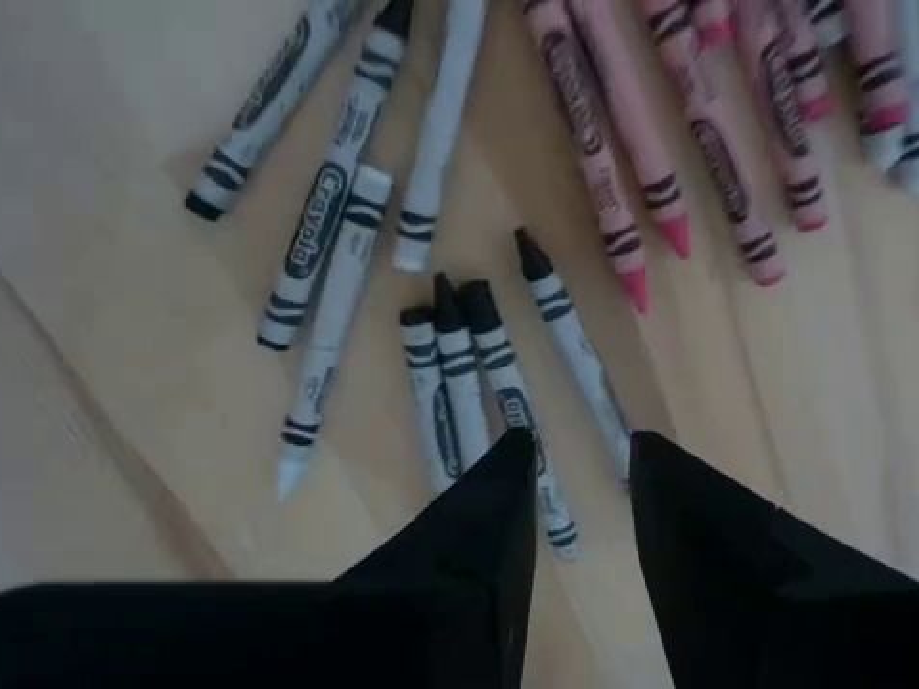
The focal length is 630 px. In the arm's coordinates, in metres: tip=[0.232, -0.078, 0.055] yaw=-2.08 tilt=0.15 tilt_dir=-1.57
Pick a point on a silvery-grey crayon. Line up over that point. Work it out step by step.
Silvery-grey crayon: at (494, 351)
Going straight down, the gripper lands at: (532, 348)
Error right in the picture ≈ -0.011 m
Error up in the picture ≈ 0.001 m
Picture right, in the arm's axes = (cos(yaw), sin(yaw)) = (cos(-2.08), sin(-2.08)) = (-0.487, -0.873)
Picture up, in the arm's axes = (-sin(yaw), cos(yaw)) = (0.873, -0.487)
Move = error right × picture right + error up × picture up = -0.011 × (-0.487, -0.873) + 0.001 × (0.873, -0.487) = (0.006, 0.009) m
Goal = tip + move = (0.232, -0.078) + (0.006, 0.009) = (0.238, -0.069) m
Length of the move = √(0.006² + 0.009²) = 0.011 m
Already lined up (within 0.02 m)? 0.011 < 0.02, so yes
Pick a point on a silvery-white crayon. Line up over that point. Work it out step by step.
Silvery-white crayon: at (299, 60)
Going straight down, the gripper lands at: (532, 348)
Error right in the picture ≈ -0.054 m
Error up in the picture ≈ 0.070 m
Picture right, in the arm's axes = (cos(yaw), sin(yaw)) = (cos(-2.08), sin(-2.08)) = (-0.487, -0.873)
Picture up, in the arm's axes = (-sin(yaw), cos(yaw)) = (0.873, -0.487)
Move = error right × picture right + error up × picture up = -0.054 × (-0.487, -0.873) + 0.070 × (0.873, -0.487) = (0.087, 0.013) m
Goal = tip + move = (0.232, -0.078) + (0.087, 0.013) = (0.319, -0.065) m
Length of the move = √(0.087² + 0.013²) = 0.088 m
Already lined up (within 0.02 m)? 0.088 ≥ 0.02, so no
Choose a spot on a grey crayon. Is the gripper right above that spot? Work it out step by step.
Grey crayon: at (439, 433)
Going straight down, the gripper lands at: (532, 348)
Error right in the picture ≈ -0.026 m
Error up in the picture ≈ -0.021 m
Picture right, in the arm's axes = (cos(yaw), sin(yaw)) = (cos(-2.08), sin(-2.08)) = (-0.487, -0.873)
Picture up, in the arm's axes = (-sin(yaw), cos(yaw)) = (0.873, -0.487)
Move = error right × picture right + error up × picture up = -0.026 × (-0.487, -0.873) + (-0.021) × (0.873, -0.487) = (-0.006, 0.033) m
Goal = tip + move = (0.232, -0.078) + (-0.006, 0.033) = (0.226, -0.045) m
Length of the move = √((-0.006)² + 0.033²) = 0.034 m
Lined up (within 0.02 m)? 0.034 ≥ 0.02, so no
